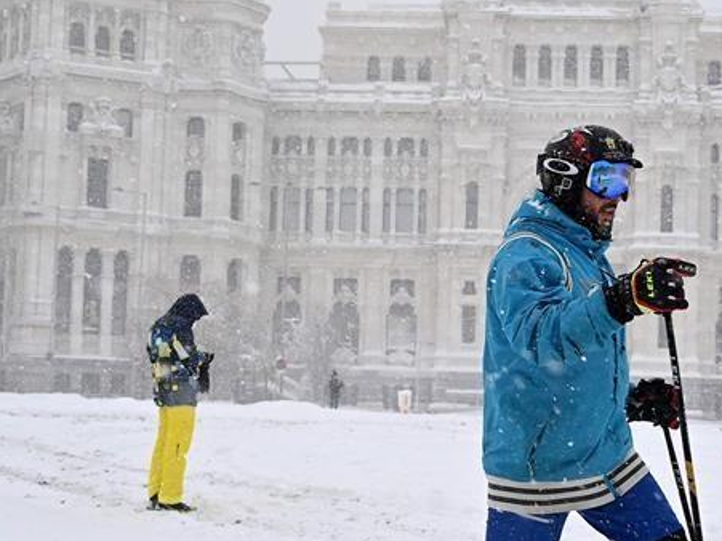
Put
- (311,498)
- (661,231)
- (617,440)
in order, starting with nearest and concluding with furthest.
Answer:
(617,440) → (311,498) → (661,231)

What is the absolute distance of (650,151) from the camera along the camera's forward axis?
5526 cm

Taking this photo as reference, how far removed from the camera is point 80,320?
5413cm

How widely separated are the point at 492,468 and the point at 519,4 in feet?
191

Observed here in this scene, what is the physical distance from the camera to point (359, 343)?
58595mm

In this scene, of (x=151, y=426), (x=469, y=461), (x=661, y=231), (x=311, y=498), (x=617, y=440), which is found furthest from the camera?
(x=661, y=231)

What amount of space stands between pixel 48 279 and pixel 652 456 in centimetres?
4069

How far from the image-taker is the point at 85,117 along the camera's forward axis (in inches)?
2200

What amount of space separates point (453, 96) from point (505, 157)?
12.9 feet

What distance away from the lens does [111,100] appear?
184ft

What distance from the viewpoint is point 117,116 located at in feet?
185

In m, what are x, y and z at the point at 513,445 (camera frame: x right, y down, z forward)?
(0.47, 0.54, 3.50)

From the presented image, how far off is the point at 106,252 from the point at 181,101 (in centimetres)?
815

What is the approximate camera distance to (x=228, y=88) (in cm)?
5725

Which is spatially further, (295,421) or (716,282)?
(716,282)

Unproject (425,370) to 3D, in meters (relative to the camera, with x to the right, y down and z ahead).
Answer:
(3.12, 4.83, 55.59)

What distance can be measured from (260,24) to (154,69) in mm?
6075

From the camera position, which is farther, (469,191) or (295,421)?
(469,191)

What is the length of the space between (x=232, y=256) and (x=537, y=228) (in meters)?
53.8

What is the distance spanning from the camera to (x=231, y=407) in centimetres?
2864

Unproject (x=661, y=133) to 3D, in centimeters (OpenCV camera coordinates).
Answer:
(1471, -671, 5557)

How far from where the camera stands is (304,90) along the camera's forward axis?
61.6 m

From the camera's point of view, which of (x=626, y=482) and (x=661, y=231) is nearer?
(x=626, y=482)
